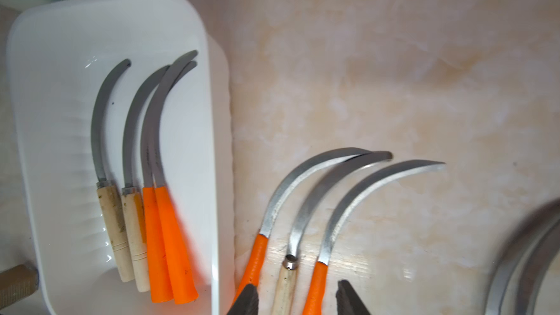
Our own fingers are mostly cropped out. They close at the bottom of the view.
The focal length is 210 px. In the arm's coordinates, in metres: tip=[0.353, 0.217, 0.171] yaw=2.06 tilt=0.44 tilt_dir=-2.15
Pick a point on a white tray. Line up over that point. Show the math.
White tray: pixel (70, 39)
Going straight down, the gripper lands at: (329, 209)
Offset right in the picture: about -0.280 m
Offset up in the picture: about 0.175 m
Picture right, in the arm's axes = (cos(yaw), sin(yaw)) = (cos(2.06), sin(2.06)) = (-0.470, 0.883)
Picture up, in the arm's axes = (-sin(yaw), cos(yaw)) = (-0.883, -0.470)
Move = offset right * picture right + offset up * picture up = -0.280 * (-0.470, 0.883) + 0.175 * (-0.883, -0.470) = (-0.023, -0.329) m
Target = tip + move = (0.353, 0.217) + (-0.023, -0.329) = (0.330, -0.112) m
Distance to move = sqrt((-0.023)^2 + (-0.329)^2) = 0.330 m
Lined up already (within 0.02 m)? 0.330 >= 0.02, so no
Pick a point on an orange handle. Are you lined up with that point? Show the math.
Orange handle: pixel (178, 264)
Going straight down, the gripper lands at: (329, 209)
Offset right in the picture: about -0.196 m
Offset up in the picture: about -0.077 m
Picture right, in the arm's axes = (cos(yaw), sin(yaw)) = (cos(2.06), sin(2.06)) = (-0.470, 0.883)
Picture up, in the arm's axes = (-sin(yaw), cos(yaw)) = (-0.883, -0.470)
Move = offset right * picture right + offset up * picture up = -0.196 * (-0.470, 0.883) + (-0.077) * (-0.883, -0.470) = (0.160, -0.137) m
Target = tip + move = (0.353, 0.217) + (0.160, -0.137) = (0.513, 0.080) m
Distance to move = sqrt(0.160^2 + (-0.137)^2) = 0.211 m
Lined up (within 0.02 m)? 0.211 >= 0.02, so no
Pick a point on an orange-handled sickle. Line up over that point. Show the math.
Orange-handled sickle: pixel (162, 295)
Going straight down, the gripper lands at: (329, 209)
Offset right in the picture: about -0.221 m
Offset up in the picture: about -0.118 m
Picture right, in the arm's axes = (cos(yaw), sin(yaw)) = (cos(2.06), sin(2.06)) = (-0.470, 0.883)
Picture up, in the arm's axes = (-sin(yaw), cos(yaw)) = (-0.883, -0.470)
Move = offset right * picture right + offset up * picture up = -0.221 * (-0.470, 0.883) + (-0.118) * (-0.883, -0.470) = (0.208, -0.140) m
Target = tip + move = (0.353, 0.217) + (0.208, -0.140) = (0.561, 0.077) m
Distance to move = sqrt(0.208^2 + (-0.140)^2) = 0.251 m
Lined up already (within 0.02 m)? 0.251 >= 0.02, so no
